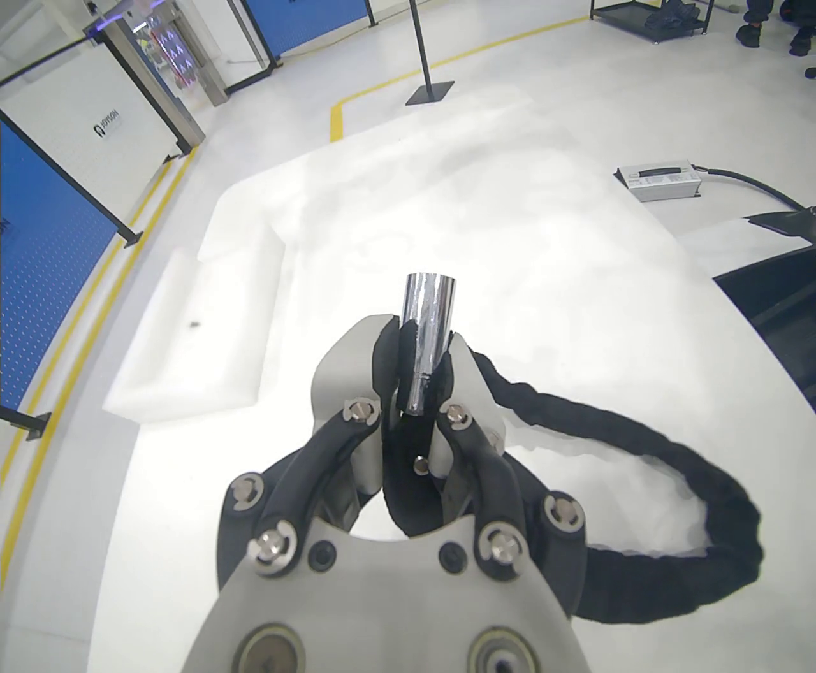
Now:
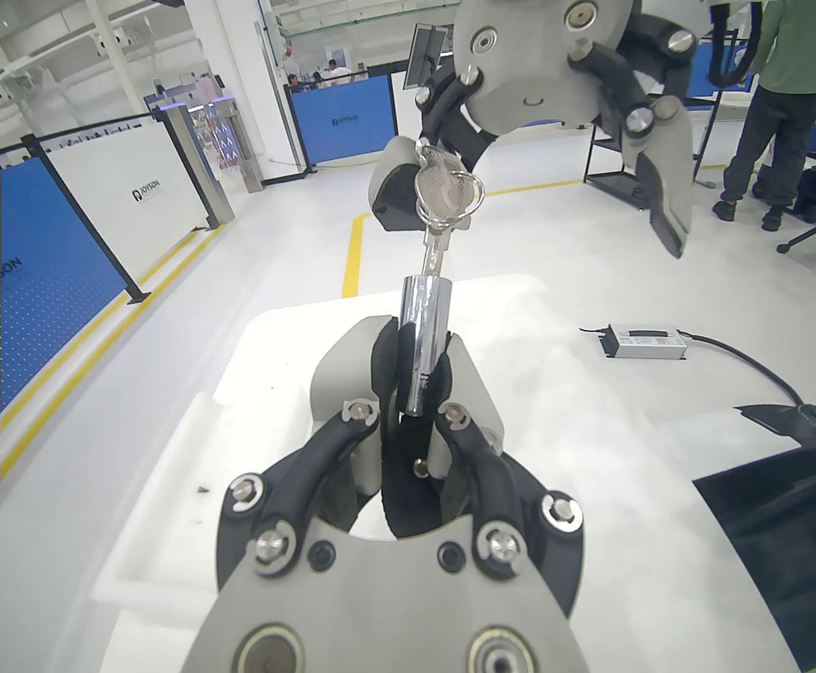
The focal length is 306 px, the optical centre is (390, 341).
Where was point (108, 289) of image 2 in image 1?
[101, 235]
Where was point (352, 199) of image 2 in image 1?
[326, 86]
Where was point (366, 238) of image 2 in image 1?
[347, 124]
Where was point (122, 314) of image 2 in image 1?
[121, 259]
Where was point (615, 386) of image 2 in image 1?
[590, 161]
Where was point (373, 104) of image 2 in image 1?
out of view
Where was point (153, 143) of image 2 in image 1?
[100, 70]
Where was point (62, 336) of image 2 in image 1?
[72, 288]
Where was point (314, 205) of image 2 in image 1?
[286, 103]
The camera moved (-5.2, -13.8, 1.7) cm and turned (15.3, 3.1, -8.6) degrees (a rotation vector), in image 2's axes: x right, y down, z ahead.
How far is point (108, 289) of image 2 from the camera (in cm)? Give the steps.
Match in image 1: (101, 235)
Lens distortion: too large to triangulate
Depth by eye ≈ 207.3 cm
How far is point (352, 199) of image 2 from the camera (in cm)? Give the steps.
Match in image 1: (326, 86)
Lens distortion: too large to triangulate
Depth by eye ≈ 333.3 cm
